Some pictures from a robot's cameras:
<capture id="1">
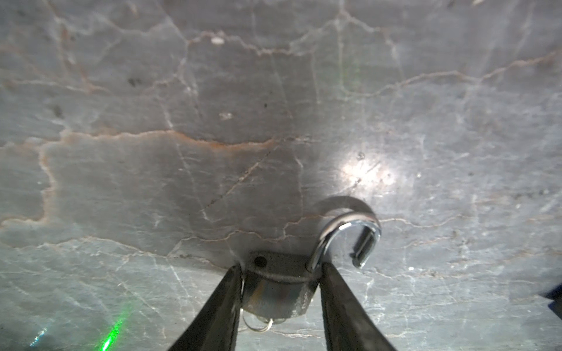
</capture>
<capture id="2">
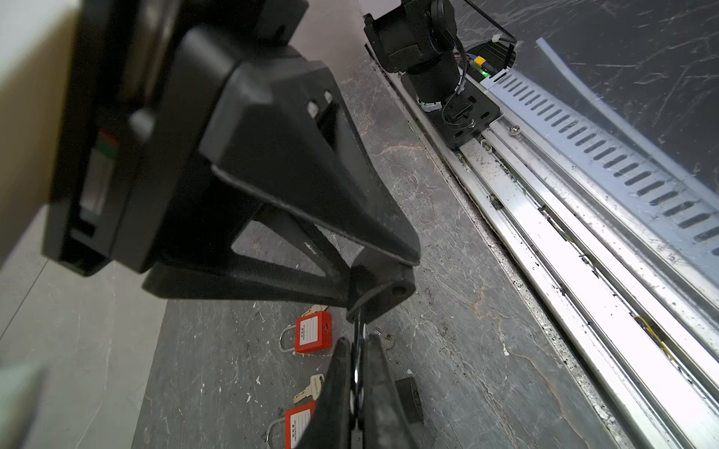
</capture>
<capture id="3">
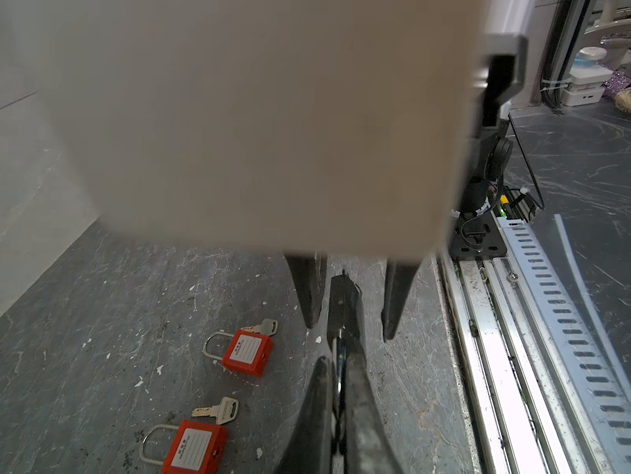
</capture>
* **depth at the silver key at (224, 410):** 30.5 cm
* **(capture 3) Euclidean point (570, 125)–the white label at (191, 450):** 75.4 cm
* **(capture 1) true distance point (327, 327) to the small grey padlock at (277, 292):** 2.5 cm
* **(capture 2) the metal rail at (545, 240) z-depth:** 23.2 cm
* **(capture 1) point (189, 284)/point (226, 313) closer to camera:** point (226, 313)
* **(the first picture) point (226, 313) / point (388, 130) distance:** 8.2 cm
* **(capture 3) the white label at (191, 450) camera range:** 27.2 cm
